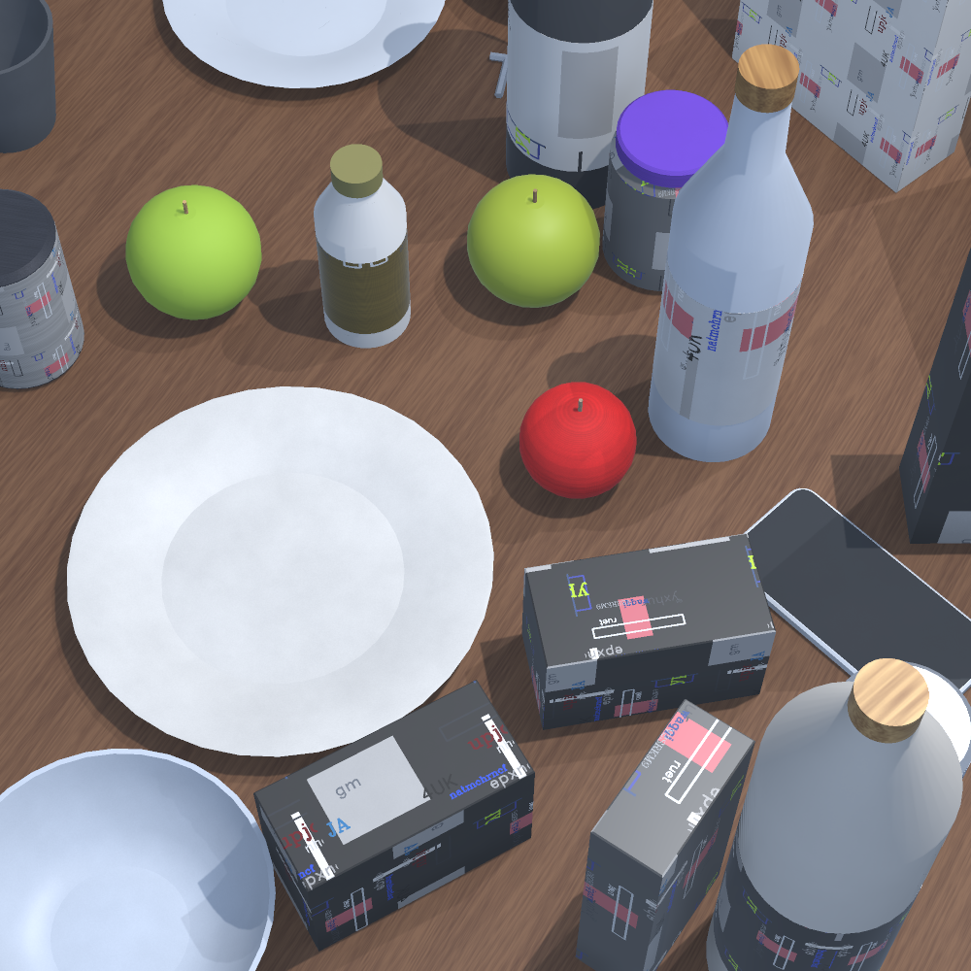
i need the depth for the bottle at (733, 275) 1081 mm
Which is the closer of the two, the plate at (280, 571) or the box at (661, 842)? the box
Find the distance between the spot at pixel (363, 884) and the camera. 1029 mm
What's the depth of the hex key at (502, 73) in this frame? 1398 mm
How far is the spot at pixel (538, 77) from where the picture was taken? 1244 mm
